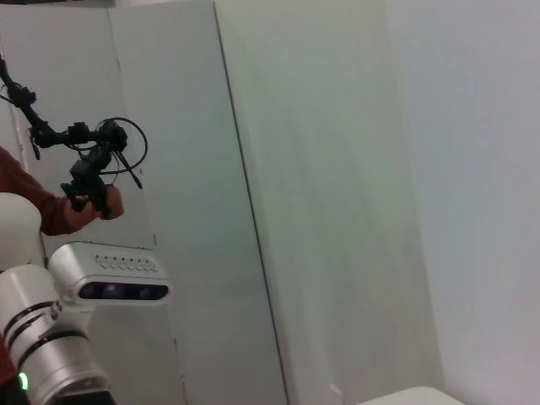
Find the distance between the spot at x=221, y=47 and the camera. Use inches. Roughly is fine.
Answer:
83 in
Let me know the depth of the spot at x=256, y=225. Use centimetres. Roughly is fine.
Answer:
214 cm
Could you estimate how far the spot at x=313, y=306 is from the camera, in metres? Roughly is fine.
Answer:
1.68 m
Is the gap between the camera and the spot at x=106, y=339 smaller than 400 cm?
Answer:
Yes
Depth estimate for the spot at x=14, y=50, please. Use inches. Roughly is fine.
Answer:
78 in
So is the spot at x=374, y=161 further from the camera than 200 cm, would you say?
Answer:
No
